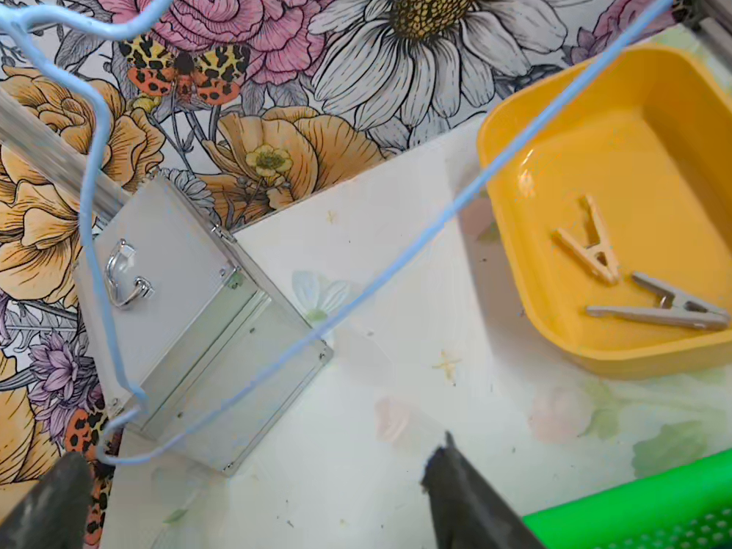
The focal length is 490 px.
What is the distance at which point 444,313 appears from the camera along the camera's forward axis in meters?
0.490

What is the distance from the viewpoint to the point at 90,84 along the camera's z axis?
1.757 ft

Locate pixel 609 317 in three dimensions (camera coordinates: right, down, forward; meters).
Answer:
(0.175, 0.026, 0.424)

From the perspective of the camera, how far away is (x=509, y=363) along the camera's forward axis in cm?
44.5

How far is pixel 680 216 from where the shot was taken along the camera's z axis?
1.432ft

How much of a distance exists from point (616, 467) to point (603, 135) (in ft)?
0.879

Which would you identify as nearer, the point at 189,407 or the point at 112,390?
the point at 112,390

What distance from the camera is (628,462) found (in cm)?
38.1

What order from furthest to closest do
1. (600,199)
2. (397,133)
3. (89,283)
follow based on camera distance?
(397,133) > (89,283) > (600,199)

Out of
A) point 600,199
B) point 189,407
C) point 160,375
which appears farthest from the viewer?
point 600,199

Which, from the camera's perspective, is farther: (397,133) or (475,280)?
(397,133)

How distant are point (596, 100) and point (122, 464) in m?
0.630

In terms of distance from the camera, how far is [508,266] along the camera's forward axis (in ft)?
1.590

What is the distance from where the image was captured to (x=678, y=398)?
0.387 m

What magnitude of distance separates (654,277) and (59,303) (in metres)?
0.623

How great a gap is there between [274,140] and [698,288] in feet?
1.493

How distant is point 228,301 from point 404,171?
282 millimetres

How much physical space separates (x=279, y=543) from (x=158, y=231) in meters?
0.295

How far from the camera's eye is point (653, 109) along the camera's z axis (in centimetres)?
47.4

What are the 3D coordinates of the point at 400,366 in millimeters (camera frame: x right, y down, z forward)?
(26, 77, 486)

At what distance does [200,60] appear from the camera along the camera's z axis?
20.90 inches

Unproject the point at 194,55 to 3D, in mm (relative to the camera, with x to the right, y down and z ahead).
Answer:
(-199, -239, 525)

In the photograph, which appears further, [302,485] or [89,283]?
[89,283]
